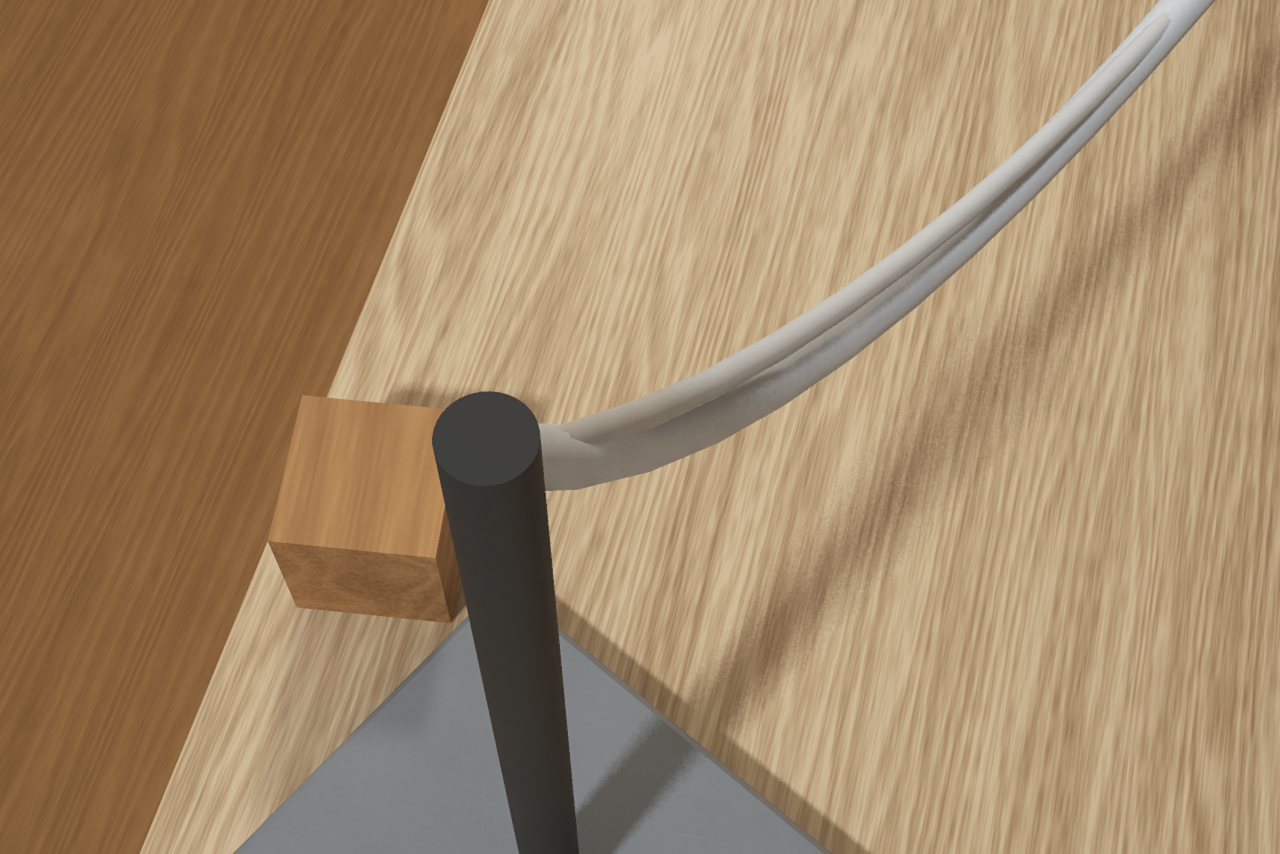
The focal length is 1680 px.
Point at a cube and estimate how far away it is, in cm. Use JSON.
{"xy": [365, 512], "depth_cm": 41.1}
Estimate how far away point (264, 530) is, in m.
1.344
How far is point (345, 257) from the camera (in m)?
1.473
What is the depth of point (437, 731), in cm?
41.1
